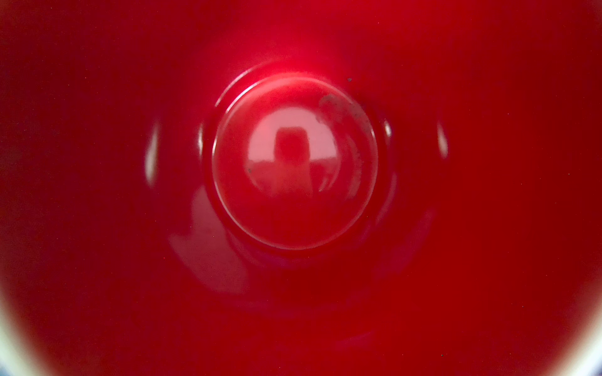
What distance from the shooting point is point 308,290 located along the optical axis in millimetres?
100

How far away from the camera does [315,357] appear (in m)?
0.060

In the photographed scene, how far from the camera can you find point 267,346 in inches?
2.92

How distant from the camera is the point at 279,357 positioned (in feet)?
0.199

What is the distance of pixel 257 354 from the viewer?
0.073m

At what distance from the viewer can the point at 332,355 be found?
0.074m
